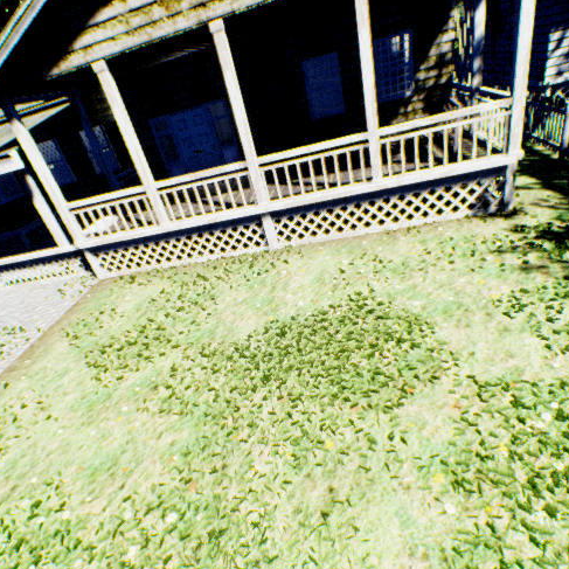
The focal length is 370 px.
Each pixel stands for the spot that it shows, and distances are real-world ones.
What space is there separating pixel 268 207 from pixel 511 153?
4.82 meters

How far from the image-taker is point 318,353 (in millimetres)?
5361

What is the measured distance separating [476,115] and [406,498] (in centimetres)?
927

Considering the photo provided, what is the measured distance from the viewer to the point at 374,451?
381 cm

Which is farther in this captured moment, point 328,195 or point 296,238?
point 296,238

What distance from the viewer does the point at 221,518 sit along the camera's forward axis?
3478 millimetres

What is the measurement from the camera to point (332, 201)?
8.45 meters

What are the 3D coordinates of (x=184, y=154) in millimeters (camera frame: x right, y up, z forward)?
(-3217, 4055, 12093)

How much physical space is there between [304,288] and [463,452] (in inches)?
162

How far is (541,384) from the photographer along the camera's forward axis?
13.6 feet

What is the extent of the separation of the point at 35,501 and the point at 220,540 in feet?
8.01

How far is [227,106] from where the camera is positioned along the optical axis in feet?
37.0

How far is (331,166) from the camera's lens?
1072 centimetres

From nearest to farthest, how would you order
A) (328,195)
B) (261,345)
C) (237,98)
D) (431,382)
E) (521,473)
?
(521,473) → (431,382) → (261,345) → (237,98) → (328,195)

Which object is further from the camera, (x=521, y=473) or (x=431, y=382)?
(x=431, y=382)

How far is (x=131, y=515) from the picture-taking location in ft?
12.2

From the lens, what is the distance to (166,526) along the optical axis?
355cm

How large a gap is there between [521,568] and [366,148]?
10744mm

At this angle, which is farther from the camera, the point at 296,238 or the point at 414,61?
the point at 414,61

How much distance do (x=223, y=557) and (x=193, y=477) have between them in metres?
0.99

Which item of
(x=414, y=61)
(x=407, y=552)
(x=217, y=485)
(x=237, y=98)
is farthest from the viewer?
(x=414, y=61)

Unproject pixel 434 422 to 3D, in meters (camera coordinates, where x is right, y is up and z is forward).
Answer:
(1.60, -1.50, 3.99)

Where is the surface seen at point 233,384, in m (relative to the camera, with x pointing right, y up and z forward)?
(-0.74, -1.45, 5.20)
